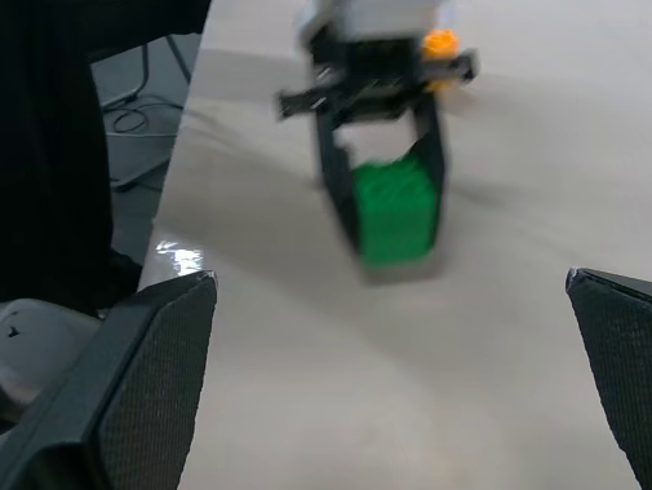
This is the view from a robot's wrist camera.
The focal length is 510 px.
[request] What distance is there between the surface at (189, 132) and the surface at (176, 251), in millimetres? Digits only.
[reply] 112
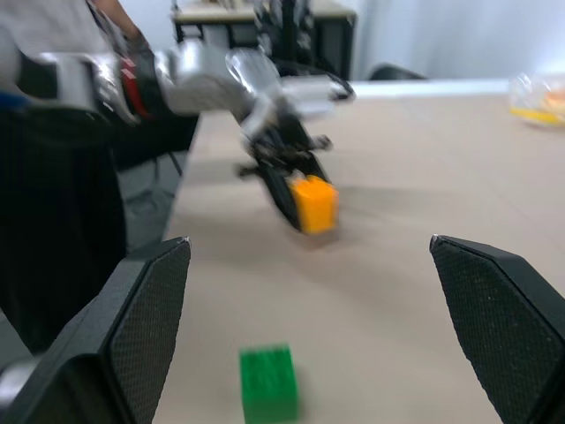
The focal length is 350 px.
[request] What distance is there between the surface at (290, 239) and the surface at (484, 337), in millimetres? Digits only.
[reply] 262
